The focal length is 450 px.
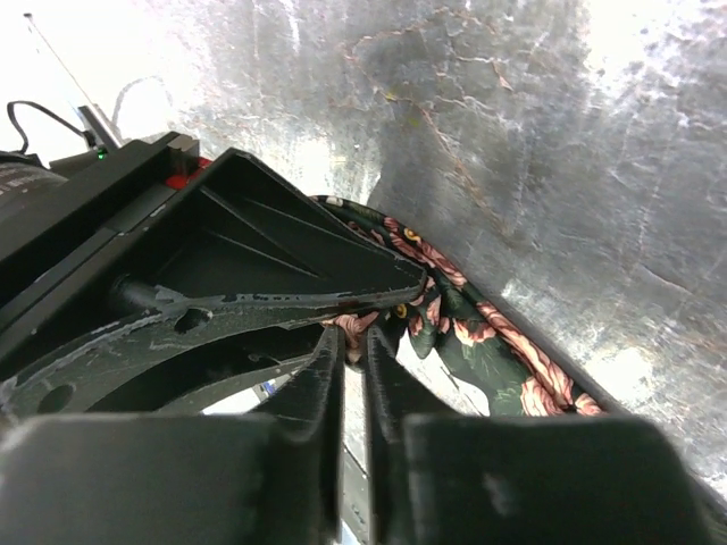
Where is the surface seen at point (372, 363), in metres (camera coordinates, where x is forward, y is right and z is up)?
(0.105, 0.003, -0.021)

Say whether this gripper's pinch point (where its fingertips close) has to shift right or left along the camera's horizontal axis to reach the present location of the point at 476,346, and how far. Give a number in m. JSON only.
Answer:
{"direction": "right", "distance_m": 0.041}

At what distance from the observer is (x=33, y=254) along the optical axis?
0.338 ft

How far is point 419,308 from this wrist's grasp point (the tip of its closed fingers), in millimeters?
26

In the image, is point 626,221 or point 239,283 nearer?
point 626,221

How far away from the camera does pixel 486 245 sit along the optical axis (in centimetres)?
13.9

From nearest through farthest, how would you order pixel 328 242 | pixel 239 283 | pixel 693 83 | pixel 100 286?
pixel 693 83 < pixel 100 286 < pixel 239 283 < pixel 328 242

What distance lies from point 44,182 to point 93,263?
0.045 meters

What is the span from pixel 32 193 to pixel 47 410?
0.064 metres

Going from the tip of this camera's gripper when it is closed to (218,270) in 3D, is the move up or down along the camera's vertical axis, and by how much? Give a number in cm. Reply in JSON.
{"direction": "up", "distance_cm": 2.1}

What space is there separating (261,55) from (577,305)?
16.2 cm

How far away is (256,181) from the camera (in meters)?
0.151

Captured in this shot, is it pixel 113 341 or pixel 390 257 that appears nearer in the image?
pixel 113 341

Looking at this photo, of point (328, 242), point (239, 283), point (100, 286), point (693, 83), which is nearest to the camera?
point (693, 83)

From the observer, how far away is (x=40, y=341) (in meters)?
0.091

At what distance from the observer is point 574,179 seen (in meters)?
0.108

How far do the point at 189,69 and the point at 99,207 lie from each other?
174 mm

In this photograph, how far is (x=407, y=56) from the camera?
0.431ft

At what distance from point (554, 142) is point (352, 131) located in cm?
8.0

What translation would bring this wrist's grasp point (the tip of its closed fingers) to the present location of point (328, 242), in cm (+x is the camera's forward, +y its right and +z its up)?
(0.2, -0.9, 3.1)

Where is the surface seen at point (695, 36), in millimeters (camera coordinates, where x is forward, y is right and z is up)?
(80, 61, 43)

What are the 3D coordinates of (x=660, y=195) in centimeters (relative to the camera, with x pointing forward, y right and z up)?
(9.5, 6.5, 1.7)

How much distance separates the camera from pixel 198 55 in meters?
0.239

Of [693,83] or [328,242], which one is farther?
[328,242]

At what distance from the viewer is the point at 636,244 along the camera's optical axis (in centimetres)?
10.3

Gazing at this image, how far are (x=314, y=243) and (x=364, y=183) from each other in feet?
0.130

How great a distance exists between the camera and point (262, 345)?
0.505ft
